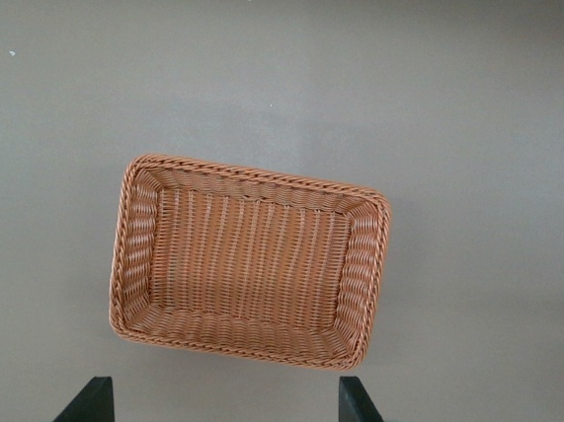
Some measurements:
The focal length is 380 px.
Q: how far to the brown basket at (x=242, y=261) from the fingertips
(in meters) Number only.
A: 0.399
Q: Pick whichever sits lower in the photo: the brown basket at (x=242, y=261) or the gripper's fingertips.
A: the gripper's fingertips
